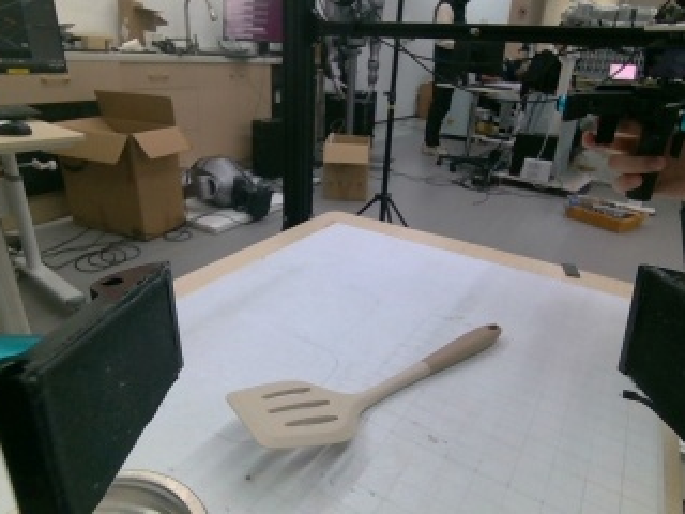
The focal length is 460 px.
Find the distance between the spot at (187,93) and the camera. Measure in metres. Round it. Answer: 2.6 metres.
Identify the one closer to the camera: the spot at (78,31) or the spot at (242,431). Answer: The spot at (242,431).
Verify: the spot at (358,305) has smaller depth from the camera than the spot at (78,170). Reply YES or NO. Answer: YES.
